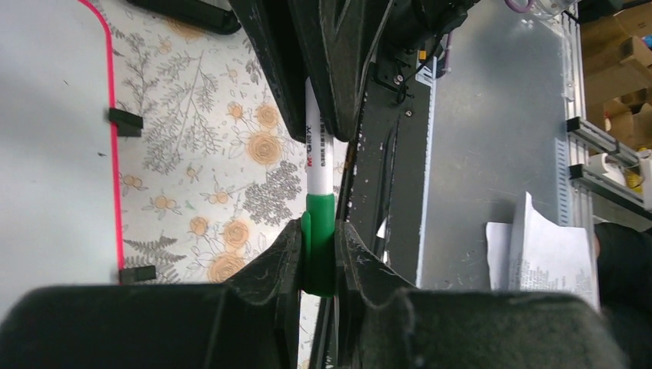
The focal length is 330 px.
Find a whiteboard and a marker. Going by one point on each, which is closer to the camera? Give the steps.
Whiteboard: pixel (60, 246), depth ≈ 23.3 cm
Marker: pixel (317, 219), depth ≈ 12.3 cm
Comparison: 12.3 < 23.3
Answer: marker
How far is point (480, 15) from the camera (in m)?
0.656
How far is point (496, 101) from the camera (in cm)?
62.3
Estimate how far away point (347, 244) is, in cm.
11.1
